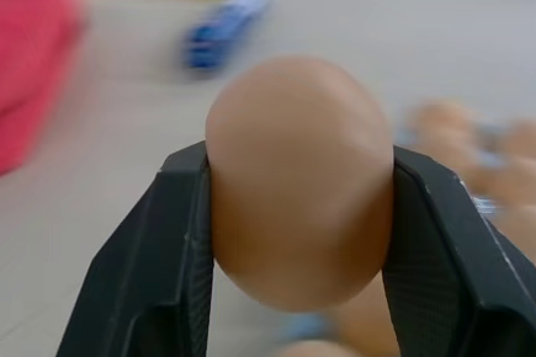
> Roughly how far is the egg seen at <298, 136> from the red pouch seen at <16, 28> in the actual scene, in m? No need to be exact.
Somewhere around 0.28 m.
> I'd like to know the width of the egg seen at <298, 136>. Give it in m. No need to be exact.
0.03 m
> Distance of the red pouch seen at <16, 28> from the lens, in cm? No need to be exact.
About 31 cm.
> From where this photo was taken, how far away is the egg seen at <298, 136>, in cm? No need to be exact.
The egg seen at <298, 136> sits about 8 cm away.
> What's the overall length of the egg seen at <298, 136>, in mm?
Somewhere around 48 mm.
